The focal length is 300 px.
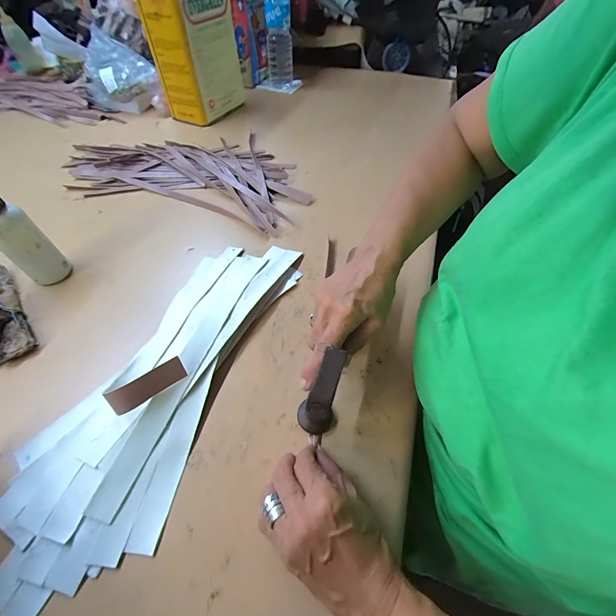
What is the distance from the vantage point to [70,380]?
336 mm

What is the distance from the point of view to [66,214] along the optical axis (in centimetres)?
47.4

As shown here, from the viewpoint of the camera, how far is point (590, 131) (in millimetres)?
167

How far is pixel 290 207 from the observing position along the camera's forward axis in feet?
1.580

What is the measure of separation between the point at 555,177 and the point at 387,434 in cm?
23.2

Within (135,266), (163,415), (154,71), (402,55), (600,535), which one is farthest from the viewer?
(402,55)

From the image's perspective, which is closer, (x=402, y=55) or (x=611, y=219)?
(x=611, y=219)

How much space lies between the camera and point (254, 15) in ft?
2.183

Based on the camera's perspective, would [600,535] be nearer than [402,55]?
Yes

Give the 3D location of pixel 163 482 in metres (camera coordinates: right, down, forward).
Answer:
(-0.124, 0.149, 0.254)

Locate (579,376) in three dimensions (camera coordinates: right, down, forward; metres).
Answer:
(0.132, 0.033, 0.144)

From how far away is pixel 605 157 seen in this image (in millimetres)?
154

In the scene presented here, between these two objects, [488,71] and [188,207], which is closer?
[188,207]

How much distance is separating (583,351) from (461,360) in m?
0.086

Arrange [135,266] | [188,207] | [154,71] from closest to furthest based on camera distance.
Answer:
[135,266]
[188,207]
[154,71]

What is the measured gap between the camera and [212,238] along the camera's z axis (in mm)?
445

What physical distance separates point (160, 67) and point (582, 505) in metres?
0.826

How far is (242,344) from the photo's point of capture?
1.092 feet

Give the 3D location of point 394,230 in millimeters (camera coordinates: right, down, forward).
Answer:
(83, -74, 285)

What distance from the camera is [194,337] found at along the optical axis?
12.48 inches

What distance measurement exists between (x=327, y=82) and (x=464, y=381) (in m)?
0.894

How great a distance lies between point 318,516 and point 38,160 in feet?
2.503

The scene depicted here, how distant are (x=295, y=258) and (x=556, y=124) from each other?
283 mm
